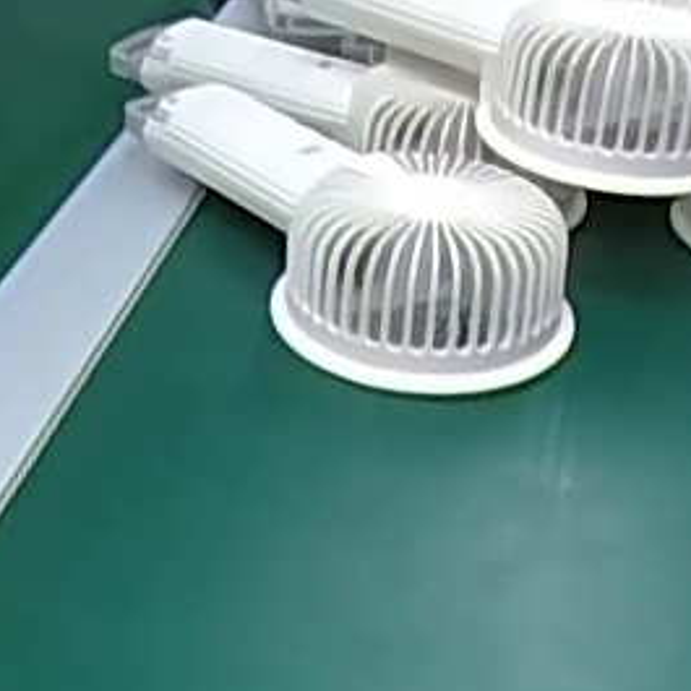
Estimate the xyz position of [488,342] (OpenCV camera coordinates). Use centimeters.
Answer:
(4.1, -0.1, 42.9)

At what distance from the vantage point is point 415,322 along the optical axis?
42.4cm

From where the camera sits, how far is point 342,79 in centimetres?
54.4

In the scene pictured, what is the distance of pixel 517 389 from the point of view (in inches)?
17.10

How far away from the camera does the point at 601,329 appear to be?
472 millimetres

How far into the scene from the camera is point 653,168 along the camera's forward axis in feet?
1.48

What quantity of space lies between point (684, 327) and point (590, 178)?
0.06 m

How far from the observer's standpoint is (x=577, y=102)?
17.96 inches

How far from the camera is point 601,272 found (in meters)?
0.49

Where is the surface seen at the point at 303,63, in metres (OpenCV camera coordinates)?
(-0.015, -0.102, 0.554)

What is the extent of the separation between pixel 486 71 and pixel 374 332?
0.12 meters

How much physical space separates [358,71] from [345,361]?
0.498ft

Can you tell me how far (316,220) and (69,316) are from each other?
0.457 feet

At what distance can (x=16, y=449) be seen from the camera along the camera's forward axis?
55.8 centimetres

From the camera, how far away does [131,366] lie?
527 millimetres

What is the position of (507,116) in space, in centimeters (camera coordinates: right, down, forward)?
(5.0, -7.1, 47.4)
